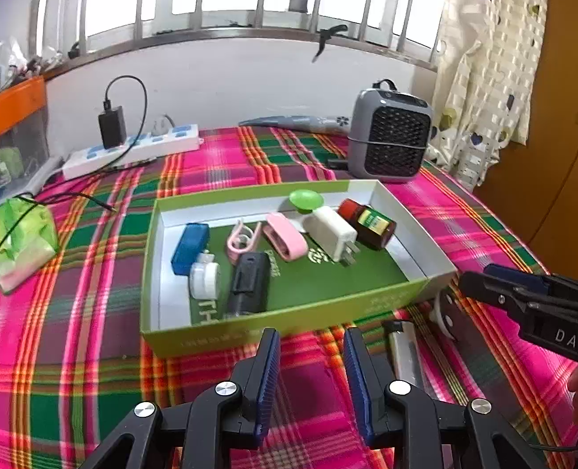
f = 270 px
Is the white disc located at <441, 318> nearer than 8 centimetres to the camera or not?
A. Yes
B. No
B. No
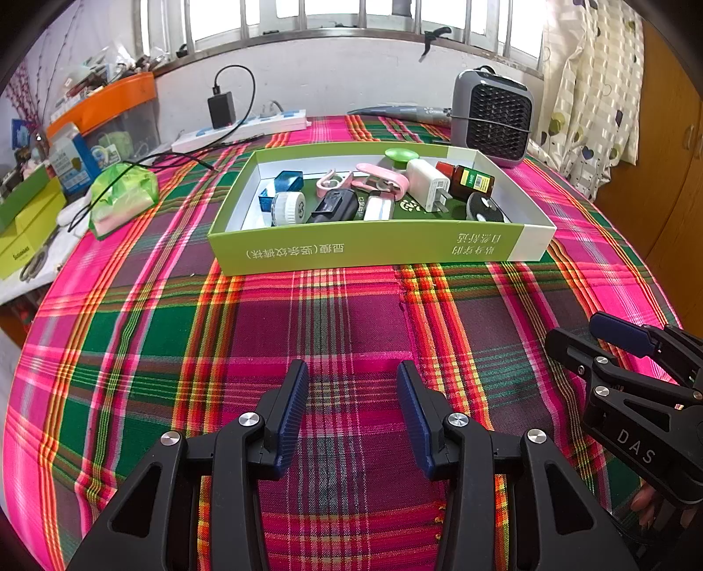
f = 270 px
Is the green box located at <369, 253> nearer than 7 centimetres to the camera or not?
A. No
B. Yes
A. No
